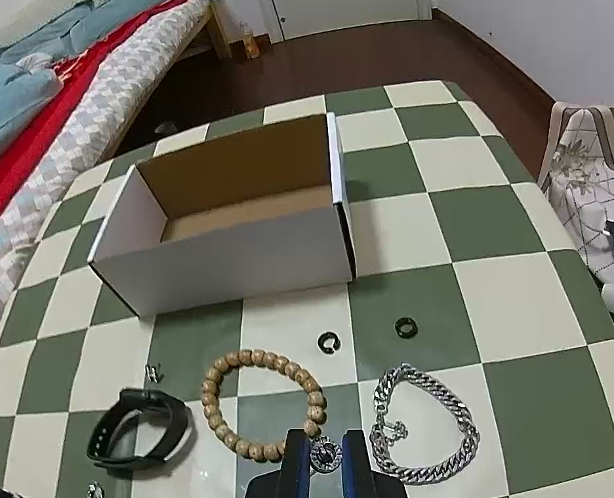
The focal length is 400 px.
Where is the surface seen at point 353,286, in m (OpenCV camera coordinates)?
(0.031, 0.025, 0.271)

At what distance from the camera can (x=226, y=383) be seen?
0.24m

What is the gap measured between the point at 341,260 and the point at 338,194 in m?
0.05

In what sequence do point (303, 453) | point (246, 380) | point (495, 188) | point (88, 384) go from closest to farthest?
point (303, 453)
point (246, 380)
point (88, 384)
point (495, 188)

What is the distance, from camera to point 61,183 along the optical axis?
57.3cm

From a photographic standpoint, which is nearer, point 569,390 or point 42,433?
point 569,390

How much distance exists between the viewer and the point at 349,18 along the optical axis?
2.03 metres

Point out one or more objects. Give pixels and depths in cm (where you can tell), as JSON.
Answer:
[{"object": "wooden bead bracelet", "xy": [262, 405]}, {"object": "small round dark pendant", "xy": [326, 454]}, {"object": "open white cardboard box", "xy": [223, 261], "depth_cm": 25.6}, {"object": "checkered bench", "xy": [525, 287], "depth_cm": 24.0}, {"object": "silver chain bracelet", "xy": [426, 424]}, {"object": "black watch band", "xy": [138, 434]}]

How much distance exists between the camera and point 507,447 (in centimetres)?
17.5

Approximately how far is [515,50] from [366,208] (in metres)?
1.37

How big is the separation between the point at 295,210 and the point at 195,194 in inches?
3.69

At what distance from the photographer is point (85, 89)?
80.8 cm

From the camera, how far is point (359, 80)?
1.52 metres

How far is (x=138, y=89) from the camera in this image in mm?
873

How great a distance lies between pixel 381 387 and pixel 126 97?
87.7 cm

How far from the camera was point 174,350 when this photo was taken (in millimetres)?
269

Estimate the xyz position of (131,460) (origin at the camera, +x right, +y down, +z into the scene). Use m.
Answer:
(-0.106, 0.118, 0.197)

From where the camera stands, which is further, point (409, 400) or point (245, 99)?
point (245, 99)
